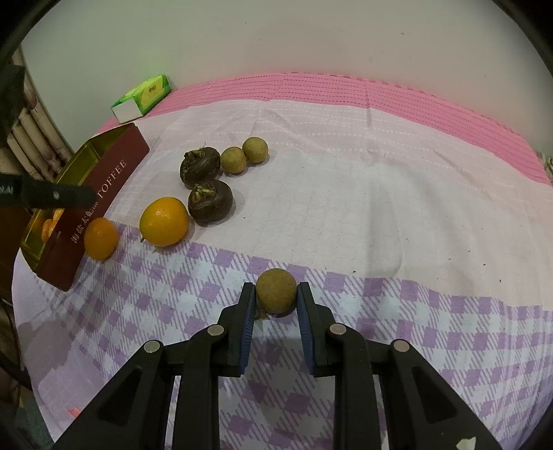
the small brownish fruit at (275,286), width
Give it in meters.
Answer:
about 0.022 m
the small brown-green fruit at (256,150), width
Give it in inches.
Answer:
about 0.9 in
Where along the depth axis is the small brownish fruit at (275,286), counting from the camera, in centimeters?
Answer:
about 10.9 cm
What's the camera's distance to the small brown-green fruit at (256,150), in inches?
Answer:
about 7.2 in
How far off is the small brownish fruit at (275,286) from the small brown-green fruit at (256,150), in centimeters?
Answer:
about 12.8 cm
